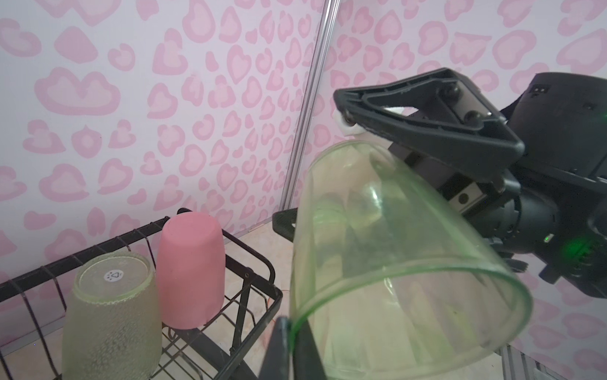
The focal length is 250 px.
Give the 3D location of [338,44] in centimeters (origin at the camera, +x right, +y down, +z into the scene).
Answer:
(10.4, -41.5, 76.0)

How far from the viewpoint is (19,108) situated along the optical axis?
1.007 feet

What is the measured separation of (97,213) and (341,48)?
736mm

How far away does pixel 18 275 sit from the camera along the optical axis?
1.198ft

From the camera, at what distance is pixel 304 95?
818 millimetres

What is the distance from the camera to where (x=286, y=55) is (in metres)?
0.685

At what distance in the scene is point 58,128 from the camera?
34.6 cm

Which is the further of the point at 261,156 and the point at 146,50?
the point at 261,156

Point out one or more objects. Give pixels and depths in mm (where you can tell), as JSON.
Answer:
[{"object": "black wire dish rack", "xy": [241, 313]}, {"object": "frosted grey-olive cup", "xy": [110, 336], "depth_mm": 184}, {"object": "opaque pink cup", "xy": [191, 271], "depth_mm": 247}, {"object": "translucent yellow-green cup", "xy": [397, 267]}]

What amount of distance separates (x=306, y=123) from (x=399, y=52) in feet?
1.079

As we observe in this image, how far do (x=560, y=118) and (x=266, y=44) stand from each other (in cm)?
59.5

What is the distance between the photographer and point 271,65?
65.2 cm

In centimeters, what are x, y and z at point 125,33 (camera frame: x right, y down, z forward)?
(-28.3, -23.2, 37.6)

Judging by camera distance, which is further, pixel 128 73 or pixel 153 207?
pixel 153 207

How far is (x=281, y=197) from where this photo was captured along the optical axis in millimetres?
941

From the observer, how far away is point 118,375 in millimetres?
196

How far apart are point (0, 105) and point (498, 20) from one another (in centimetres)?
90.6

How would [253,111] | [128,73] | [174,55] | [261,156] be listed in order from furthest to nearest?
[261,156]
[253,111]
[174,55]
[128,73]
